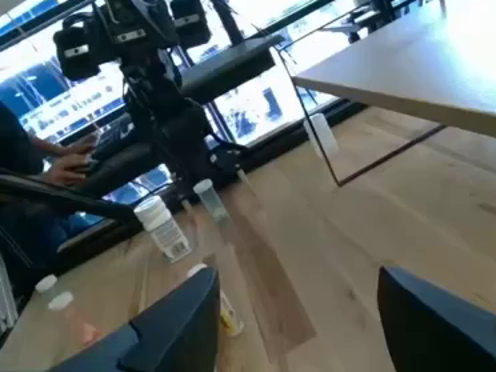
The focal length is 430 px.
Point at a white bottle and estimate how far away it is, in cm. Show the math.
Pixel: (154, 215)
Edge pixels: (145, 201), (181, 257)
Size in the image = √((181 − 145)² + (257 − 201)²) = 67 px
Actual size ≈ 8.8 cm
Depth = focal length × actual size ÷ size in the image = 430 × 8.8 ÷ 67 = 56.5 cm
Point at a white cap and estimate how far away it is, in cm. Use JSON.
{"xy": [47, 283], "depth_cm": 62.2}
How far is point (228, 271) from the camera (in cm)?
49.1
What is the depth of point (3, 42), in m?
3.095
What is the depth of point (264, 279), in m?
0.444
